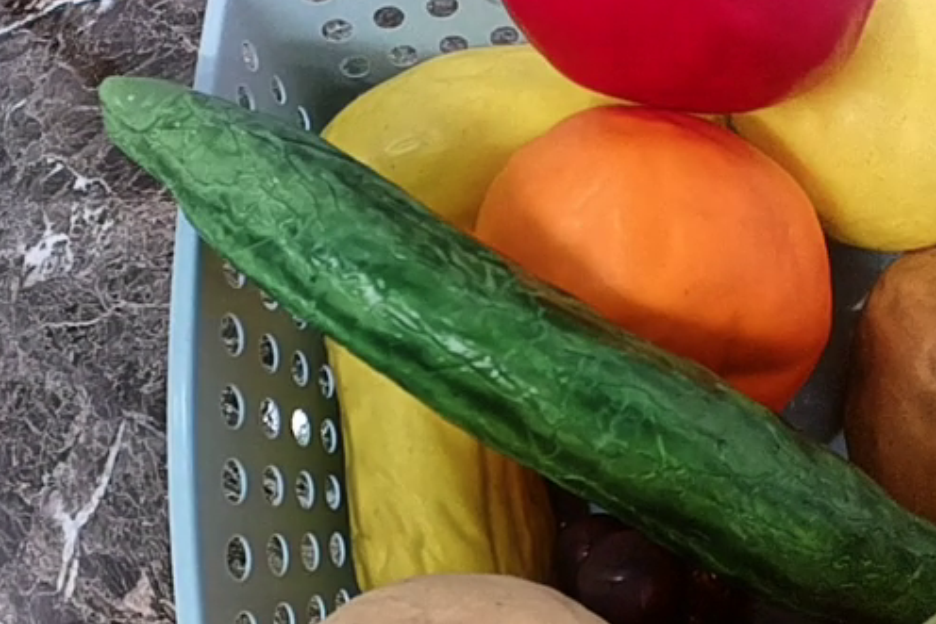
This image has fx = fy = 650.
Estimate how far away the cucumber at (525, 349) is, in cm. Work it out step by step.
Physical span: about 2.5 cm
Edges: (474, 434), (559, 294)
Apparent span = sqrt((559 - 474)^2 + (434 - 294)^2) = 164 px
Depth = focal length * physical span / apparent span = 650 * 2.5 / 164 = 9.9 cm
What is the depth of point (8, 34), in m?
0.280
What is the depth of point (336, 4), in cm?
14.5
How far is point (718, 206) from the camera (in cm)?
10.2
